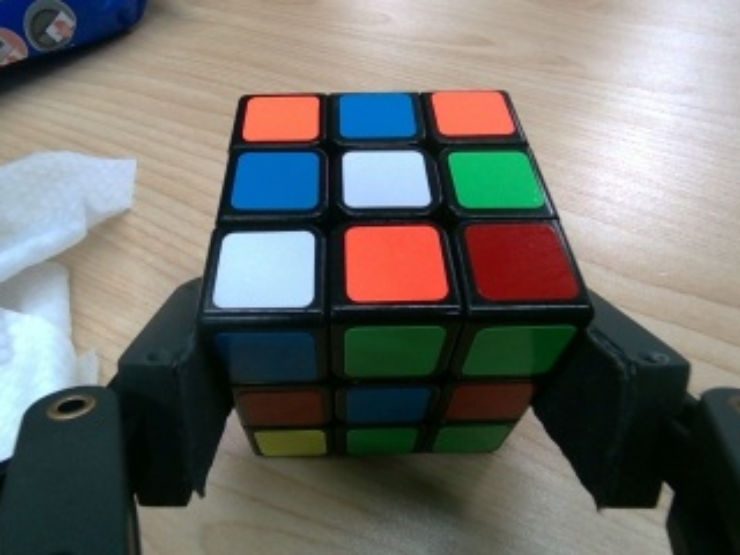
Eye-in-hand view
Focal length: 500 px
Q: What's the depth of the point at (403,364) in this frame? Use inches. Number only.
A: 2.8
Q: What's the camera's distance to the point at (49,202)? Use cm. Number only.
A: 14.9
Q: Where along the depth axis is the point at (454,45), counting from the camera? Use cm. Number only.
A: 22.9
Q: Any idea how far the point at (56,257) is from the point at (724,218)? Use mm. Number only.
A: 208
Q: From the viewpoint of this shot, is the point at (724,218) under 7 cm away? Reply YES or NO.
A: NO
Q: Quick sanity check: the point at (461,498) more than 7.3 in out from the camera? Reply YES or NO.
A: NO
